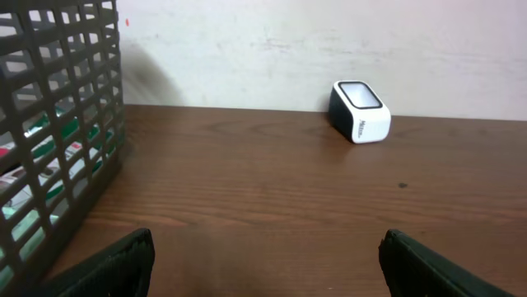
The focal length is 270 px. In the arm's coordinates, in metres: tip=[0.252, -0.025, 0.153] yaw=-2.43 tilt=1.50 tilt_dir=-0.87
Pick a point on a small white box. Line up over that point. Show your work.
Small white box: pixel (359, 112)
Spot straight below the gripper: below the picture
Gap right in the picture ≈ 0.179 m
Gap up in the picture ≈ 0.383 m
Picture right, in the arm's axes = (cos(yaw), sin(yaw)) = (cos(-2.43), sin(-2.43)) = (-0.757, -0.653)
Picture up, in the arm's axes = (-sin(yaw), cos(yaw)) = (0.653, -0.757)
Move = gap right × picture right + gap up × picture up = 0.179 × (-0.757, -0.653) + 0.383 × (0.653, -0.757) = (0.115, -0.407) m
New position = tip + move = (0.252, -0.025) + (0.115, -0.407) = (0.367, -0.432) m
Distance to move = √(0.115² + (-0.407)²) = 0.423 m
Already lined up (within 0.02 m)? 0.423 ≥ 0.02, so no
